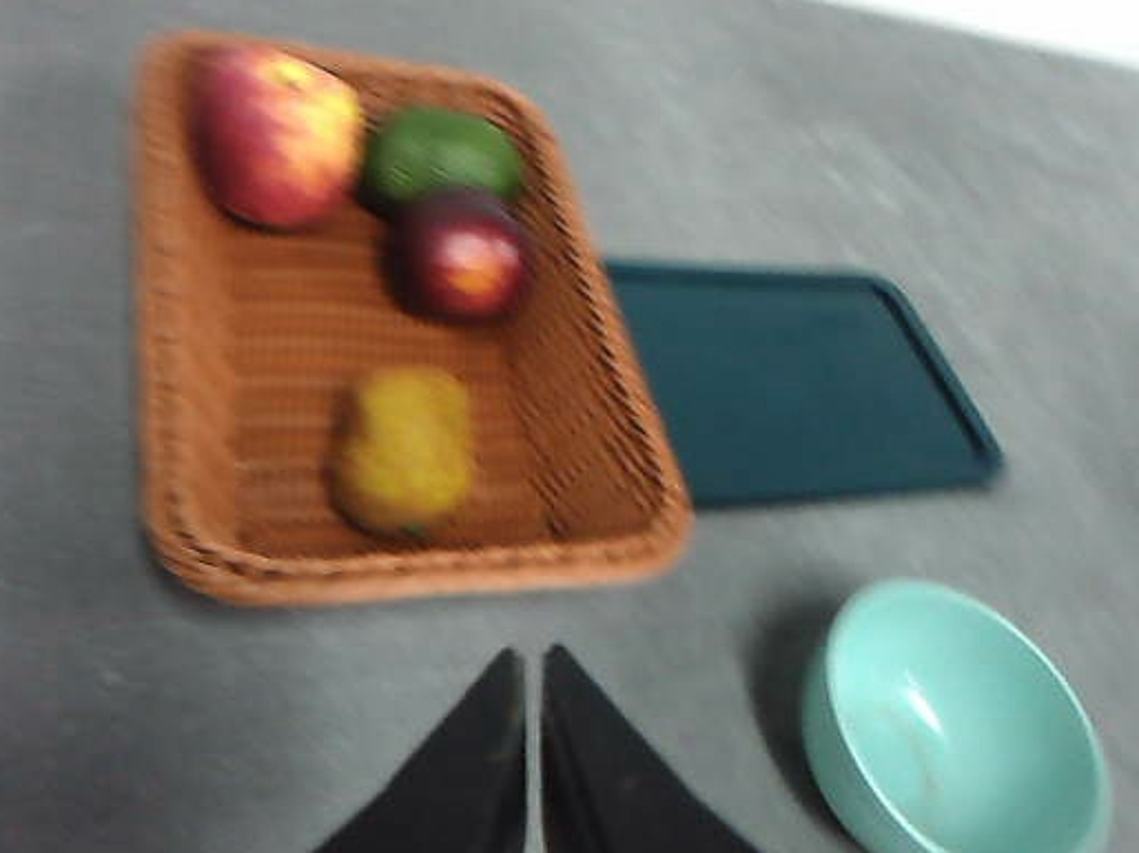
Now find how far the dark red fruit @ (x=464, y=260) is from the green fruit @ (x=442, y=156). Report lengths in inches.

2.6 in

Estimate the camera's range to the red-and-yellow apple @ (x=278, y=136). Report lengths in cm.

43.1 cm

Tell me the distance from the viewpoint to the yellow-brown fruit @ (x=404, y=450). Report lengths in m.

0.370 m

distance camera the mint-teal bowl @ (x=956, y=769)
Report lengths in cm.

43.4 cm

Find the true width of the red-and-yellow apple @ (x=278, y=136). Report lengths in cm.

7.2 cm

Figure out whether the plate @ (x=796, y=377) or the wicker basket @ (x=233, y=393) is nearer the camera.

the wicker basket

